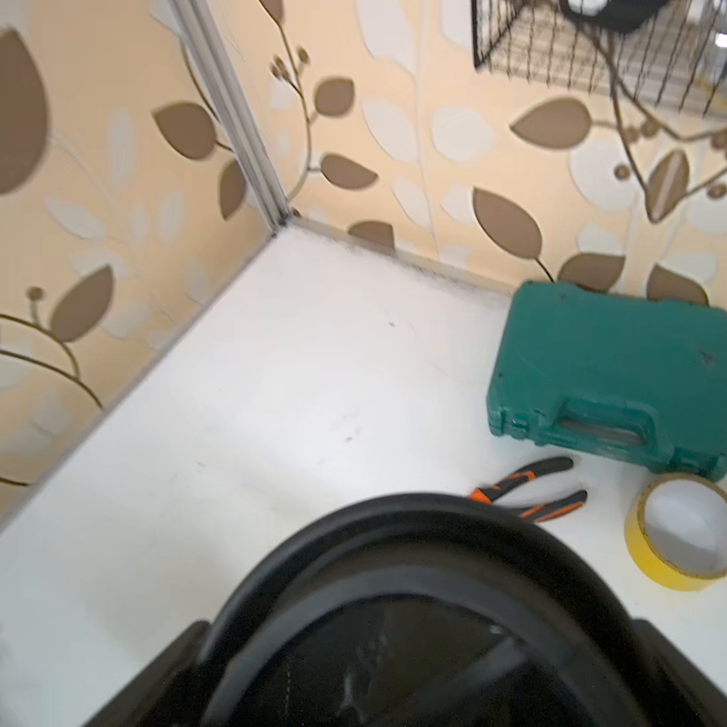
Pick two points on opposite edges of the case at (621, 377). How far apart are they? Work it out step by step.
True span ≈ 18.1 cm
Edges: (606, 457), (637, 297)
Span in the image = √((637 − 606)² + (457 − 297)²) = 163 px
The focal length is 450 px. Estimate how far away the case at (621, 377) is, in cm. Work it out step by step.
Depth = focal length × true span ÷ span in the image = 450 × 18.1 ÷ 163 = 50.0 cm
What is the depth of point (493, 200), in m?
0.565
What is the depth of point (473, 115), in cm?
49.9
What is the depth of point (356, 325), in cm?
63.3
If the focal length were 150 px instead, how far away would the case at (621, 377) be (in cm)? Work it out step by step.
Depth = focal length × true span ÷ span in the image = 150 × 18.1 ÷ 163 = 16.7 cm
